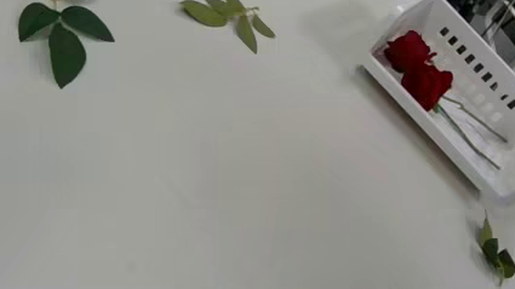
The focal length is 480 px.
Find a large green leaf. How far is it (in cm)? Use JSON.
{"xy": [78, 17], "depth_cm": 51.8}
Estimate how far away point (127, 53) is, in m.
0.539
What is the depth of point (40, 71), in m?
0.460
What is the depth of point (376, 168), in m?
0.683
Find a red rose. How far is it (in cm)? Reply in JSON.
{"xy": [424, 85], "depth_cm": 78.9}
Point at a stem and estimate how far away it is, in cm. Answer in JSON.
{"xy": [490, 162], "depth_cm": 87.5}
